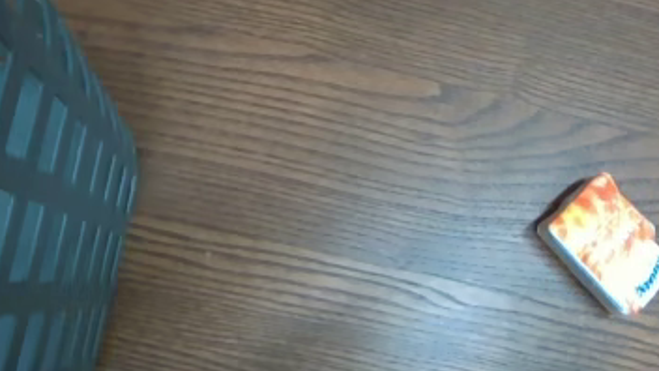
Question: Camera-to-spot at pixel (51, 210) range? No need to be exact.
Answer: Roughly 0.23 m

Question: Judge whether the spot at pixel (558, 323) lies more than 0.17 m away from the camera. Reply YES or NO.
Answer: YES

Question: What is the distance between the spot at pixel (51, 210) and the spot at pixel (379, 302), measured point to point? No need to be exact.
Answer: Roughly 0.20 m

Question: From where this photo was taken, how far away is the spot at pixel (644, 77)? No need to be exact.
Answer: Roughly 0.39 m

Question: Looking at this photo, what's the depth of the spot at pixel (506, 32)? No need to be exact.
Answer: Roughly 0.40 m

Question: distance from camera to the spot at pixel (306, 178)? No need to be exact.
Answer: Roughly 0.38 m

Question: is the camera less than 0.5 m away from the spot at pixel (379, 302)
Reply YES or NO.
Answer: YES

